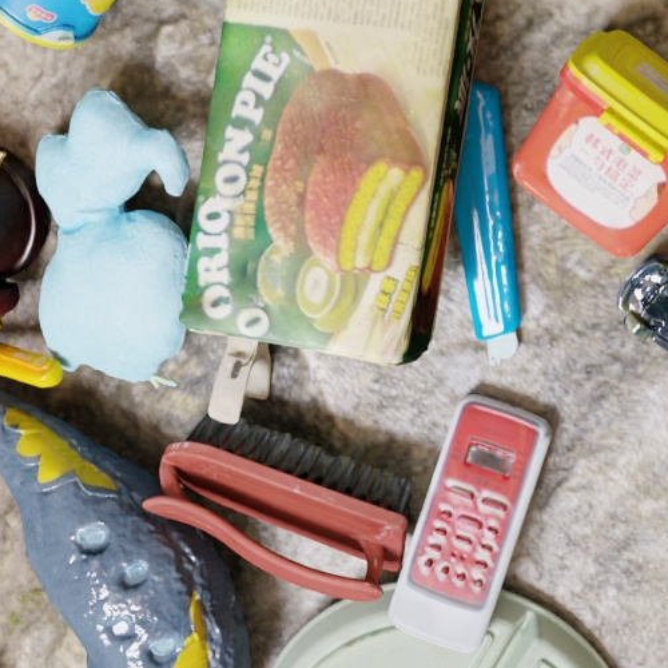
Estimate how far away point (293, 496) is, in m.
0.649
